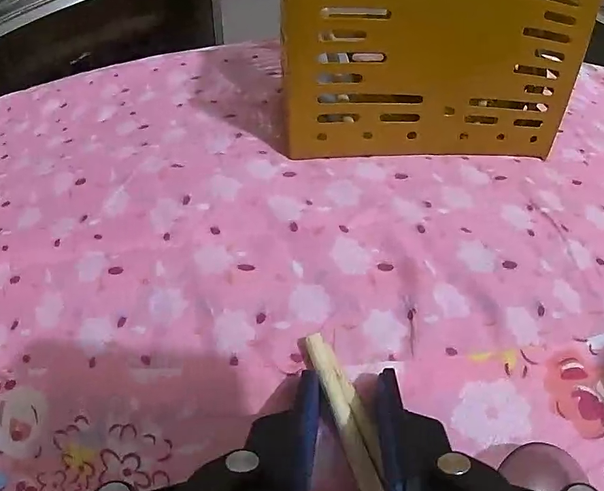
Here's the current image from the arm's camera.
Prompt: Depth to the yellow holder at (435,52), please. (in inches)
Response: 6.6

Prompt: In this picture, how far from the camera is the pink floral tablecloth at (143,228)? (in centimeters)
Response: 17.1

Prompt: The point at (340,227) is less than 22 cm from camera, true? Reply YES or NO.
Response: YES.

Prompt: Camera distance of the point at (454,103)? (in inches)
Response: 7.4

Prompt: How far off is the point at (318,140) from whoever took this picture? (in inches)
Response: 7.8

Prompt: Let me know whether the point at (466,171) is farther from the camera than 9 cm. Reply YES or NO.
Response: YES.

